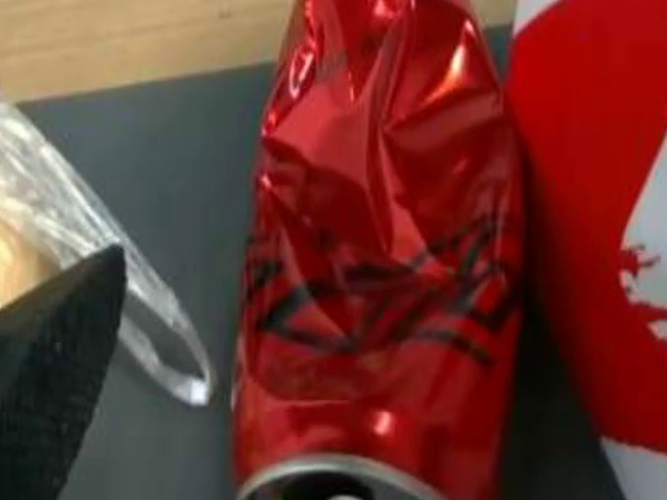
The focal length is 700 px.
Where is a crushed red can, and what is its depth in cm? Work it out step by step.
Location: (387, 255)
Edge pixels: (246, 250), (521, 273)
Size in pixels = sqrt((521 - 246)^2 + (273 - 250)^2) = 276 px
Actual size: about 6.9 cm
Depth = focal length * actual size / size in pixels = 700 * 6.9 / 276 = 17.5 cm
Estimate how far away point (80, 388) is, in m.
0.11
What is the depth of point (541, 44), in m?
0.17
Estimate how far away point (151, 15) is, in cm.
29.6
